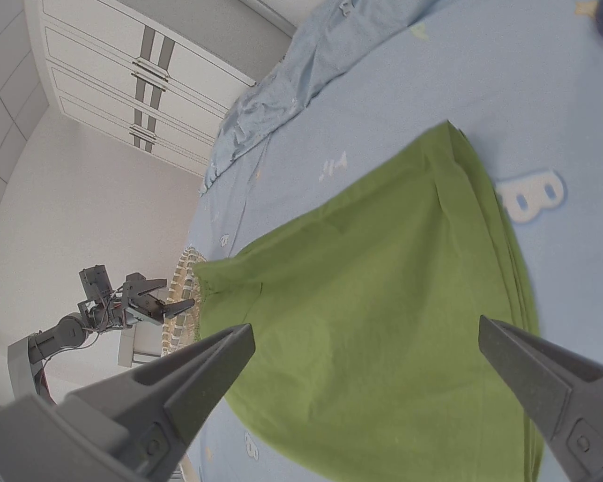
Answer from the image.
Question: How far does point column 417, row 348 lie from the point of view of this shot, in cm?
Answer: 14.4 centimetres

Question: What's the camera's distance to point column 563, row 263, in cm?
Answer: 8.5 centimetres

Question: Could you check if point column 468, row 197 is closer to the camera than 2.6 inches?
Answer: nope

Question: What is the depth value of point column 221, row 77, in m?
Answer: 1.117 metres

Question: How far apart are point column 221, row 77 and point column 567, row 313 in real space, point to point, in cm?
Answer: 148.5 centimetres

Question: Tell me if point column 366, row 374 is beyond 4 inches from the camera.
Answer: yep

